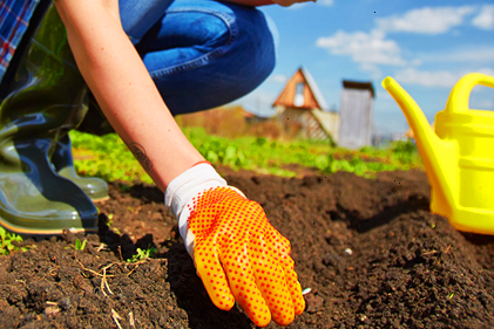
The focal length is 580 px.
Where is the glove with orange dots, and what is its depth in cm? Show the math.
Pixel: (235, 247)
Edge pixels: (181, 173), (290, 322)
Apparent size = √((290 - 181)² + (322 - 173)²) = 185 px
Actual size ≈ 22.1 cm
Depth = focal length · actual size / apparent size = 580 · 22.1 / 185 = 69.3 cm
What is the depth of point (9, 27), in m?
1.035
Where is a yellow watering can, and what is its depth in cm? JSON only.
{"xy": [474, 157], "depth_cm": 106.7}
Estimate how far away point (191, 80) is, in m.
1.215
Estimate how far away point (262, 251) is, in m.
0.684
